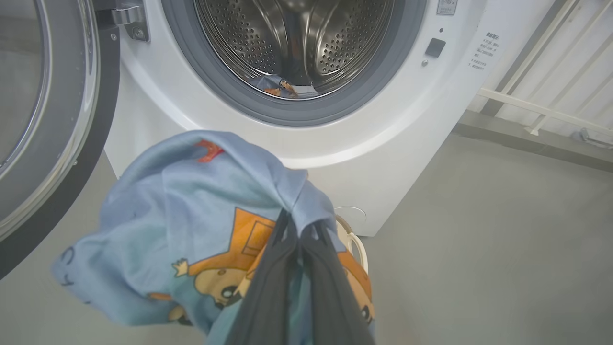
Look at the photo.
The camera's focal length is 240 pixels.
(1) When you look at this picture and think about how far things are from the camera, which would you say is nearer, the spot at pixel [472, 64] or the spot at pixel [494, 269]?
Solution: Between the spot at pixel [472, 64] and the spot at pixel [494, 269], the one that comes first in depth is the spot at pixel [472, 64].
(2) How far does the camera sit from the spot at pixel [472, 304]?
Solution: The estimated depth of the spot at pixel [472, 304] from the camera is 51.4 cm.
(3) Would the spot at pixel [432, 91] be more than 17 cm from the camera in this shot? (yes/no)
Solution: Yes
